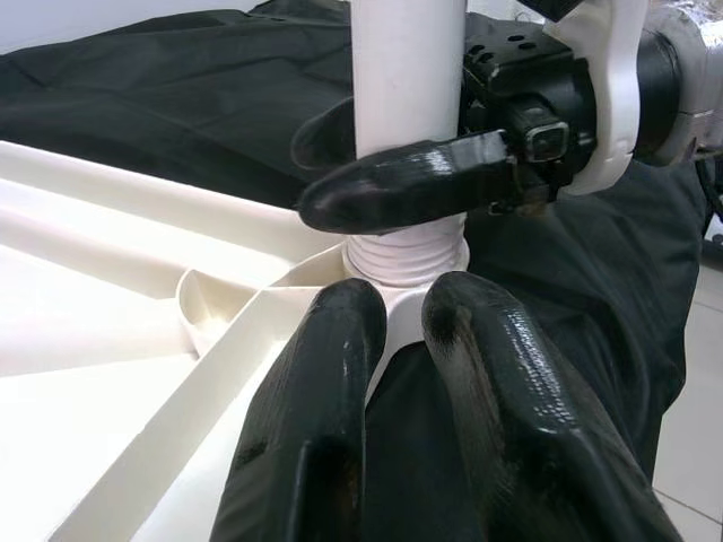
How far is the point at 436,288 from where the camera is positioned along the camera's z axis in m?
0.097

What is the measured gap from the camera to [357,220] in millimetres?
124

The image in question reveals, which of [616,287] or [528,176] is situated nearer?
[528,176]

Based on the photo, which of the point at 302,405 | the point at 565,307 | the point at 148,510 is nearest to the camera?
the point at 302,405

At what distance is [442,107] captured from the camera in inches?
5.40

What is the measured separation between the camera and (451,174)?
12.9 cm

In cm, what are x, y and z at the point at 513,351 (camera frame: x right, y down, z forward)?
(2.1, 1.2, 6.5)

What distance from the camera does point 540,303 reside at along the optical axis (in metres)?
0.210

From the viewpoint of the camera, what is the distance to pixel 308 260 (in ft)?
0.590

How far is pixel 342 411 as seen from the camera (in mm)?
60

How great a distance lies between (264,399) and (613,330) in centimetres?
18.8

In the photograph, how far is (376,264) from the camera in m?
0.160

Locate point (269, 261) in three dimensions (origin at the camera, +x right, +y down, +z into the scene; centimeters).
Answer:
(-4.2, -0.4, 20.3)

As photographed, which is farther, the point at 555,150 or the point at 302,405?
the point at 555,150

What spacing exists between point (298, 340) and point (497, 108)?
0.104m

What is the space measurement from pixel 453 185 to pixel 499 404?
0.081m

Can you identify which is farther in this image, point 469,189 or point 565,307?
point 565,307

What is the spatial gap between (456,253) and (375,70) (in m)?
0.070

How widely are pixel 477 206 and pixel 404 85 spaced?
0.041 m

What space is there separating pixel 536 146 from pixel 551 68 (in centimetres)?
2.9

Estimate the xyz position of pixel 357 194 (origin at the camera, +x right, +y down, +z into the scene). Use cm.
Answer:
(-0.2, -2.0, 12.1)

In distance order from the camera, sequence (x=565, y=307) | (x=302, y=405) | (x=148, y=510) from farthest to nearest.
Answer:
(x=565, y=307) > (x=148, y=510) > (x=302, y=405)

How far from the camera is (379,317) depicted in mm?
94
